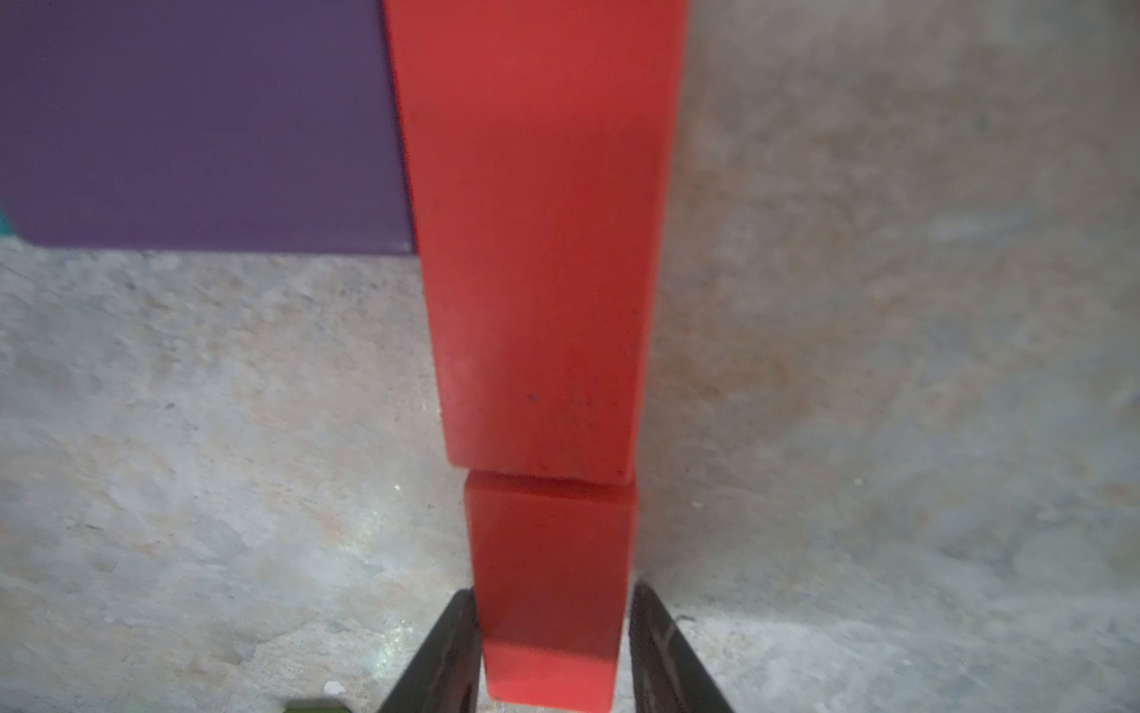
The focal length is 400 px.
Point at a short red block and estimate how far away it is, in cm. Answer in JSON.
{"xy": [550, 536], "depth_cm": 7.0}
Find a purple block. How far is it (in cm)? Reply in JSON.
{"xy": [197, 123], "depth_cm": 4.7}
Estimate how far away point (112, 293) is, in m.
0.077
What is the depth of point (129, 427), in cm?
9.4
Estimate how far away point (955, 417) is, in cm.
6.7
